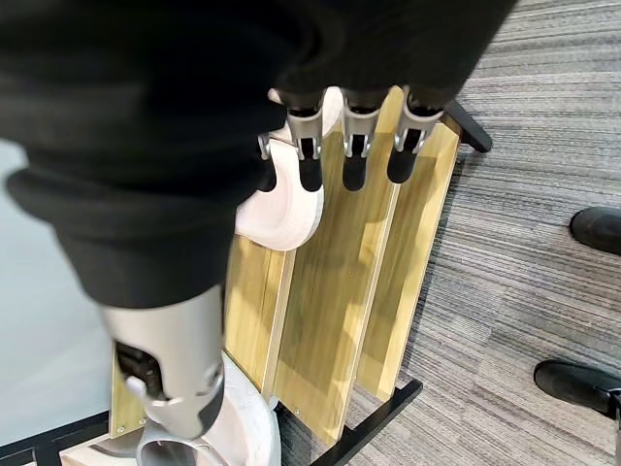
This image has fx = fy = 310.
Question: Estimate the camera's range to pixel 453,272.
Answer: 606 millimeters

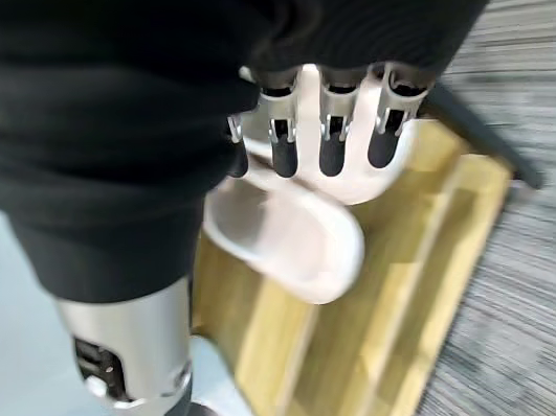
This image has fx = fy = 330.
Question: Estimate the camera's range to pixel 445,93.
Answer: 291 millimeters

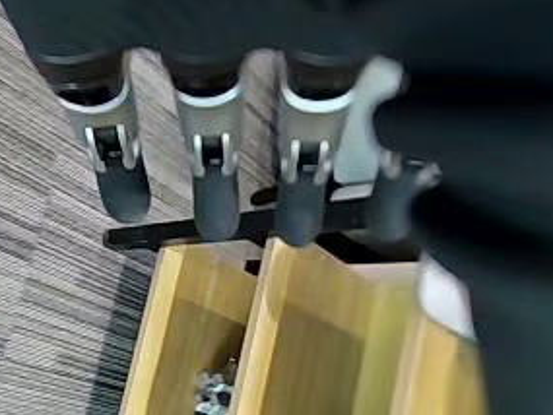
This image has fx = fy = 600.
Question: Estimate the camera's range to pixel 276,258.
Answer: 642 millimeters

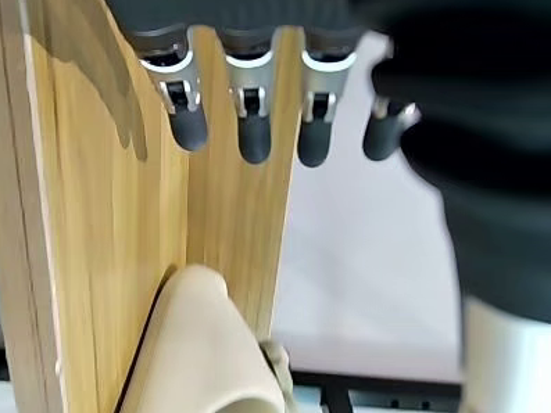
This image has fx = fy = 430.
Question: Estimate the camera's range to pixel 289,39.
Answer: 278 millimeters

